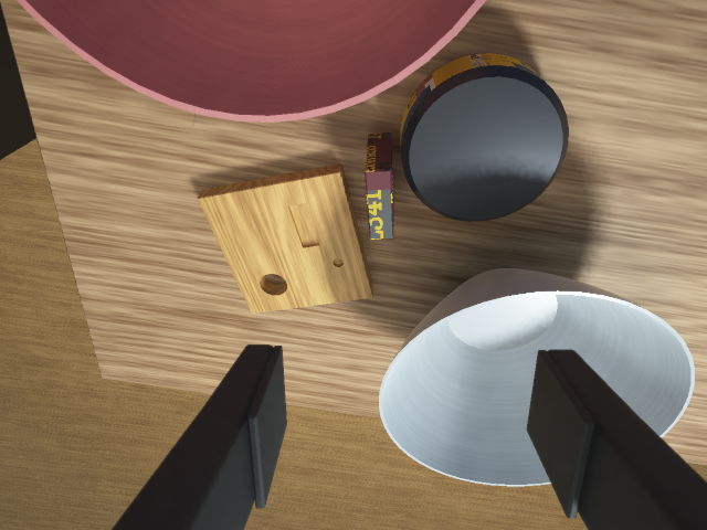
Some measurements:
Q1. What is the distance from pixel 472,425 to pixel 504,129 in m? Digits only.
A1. 0.22

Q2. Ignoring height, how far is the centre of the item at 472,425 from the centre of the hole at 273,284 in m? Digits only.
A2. 0.17

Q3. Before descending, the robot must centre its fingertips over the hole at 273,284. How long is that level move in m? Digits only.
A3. 0.15

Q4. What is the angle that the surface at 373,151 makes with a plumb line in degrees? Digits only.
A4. 0

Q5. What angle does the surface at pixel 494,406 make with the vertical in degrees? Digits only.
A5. 32

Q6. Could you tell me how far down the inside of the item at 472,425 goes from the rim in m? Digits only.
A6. 0.08

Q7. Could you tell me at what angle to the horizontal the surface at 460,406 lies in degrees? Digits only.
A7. 59

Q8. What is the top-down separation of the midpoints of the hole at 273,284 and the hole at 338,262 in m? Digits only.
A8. 0.05

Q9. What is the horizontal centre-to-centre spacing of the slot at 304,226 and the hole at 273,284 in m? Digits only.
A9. 0.06

